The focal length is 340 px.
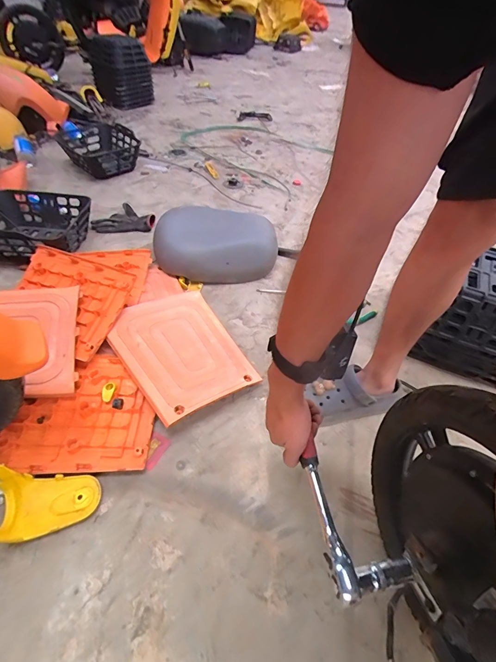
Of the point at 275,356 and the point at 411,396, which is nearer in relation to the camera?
the point at 275,356

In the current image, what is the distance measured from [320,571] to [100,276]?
29.77 inches

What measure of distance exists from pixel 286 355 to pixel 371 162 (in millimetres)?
202

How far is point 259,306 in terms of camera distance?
946 millimetres

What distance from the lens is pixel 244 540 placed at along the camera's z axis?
56.8cm

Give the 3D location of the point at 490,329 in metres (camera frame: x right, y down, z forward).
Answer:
(0.517, -0.002, 0.728)

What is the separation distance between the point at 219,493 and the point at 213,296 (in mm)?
534

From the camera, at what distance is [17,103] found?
1.674 meters

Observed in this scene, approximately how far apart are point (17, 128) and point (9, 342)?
5.677 feet

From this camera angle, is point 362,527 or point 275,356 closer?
point 275,356

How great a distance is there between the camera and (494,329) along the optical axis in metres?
0.723

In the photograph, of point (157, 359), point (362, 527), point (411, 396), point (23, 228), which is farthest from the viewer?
point (23, 228)

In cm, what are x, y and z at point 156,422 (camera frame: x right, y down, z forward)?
(-18.6, 18.5, 69.1)

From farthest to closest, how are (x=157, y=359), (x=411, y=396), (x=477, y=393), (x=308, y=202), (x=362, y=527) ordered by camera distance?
(x=308, y=202), (x=157, y=359), (x=362, y=527), (x=411, y=396), (x=477, y=393)

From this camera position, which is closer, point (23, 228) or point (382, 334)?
point (382, 334)

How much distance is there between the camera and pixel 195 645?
0.478 m

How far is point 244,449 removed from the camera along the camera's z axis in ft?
2.211

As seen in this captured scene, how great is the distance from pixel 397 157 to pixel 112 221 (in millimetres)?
1172

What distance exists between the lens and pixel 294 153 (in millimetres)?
1786

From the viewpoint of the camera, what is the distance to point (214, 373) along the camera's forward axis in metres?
0.743

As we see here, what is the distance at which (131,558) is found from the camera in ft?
1.780

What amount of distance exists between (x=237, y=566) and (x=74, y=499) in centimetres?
29.7

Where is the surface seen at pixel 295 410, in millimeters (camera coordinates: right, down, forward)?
(59, 98, 421)
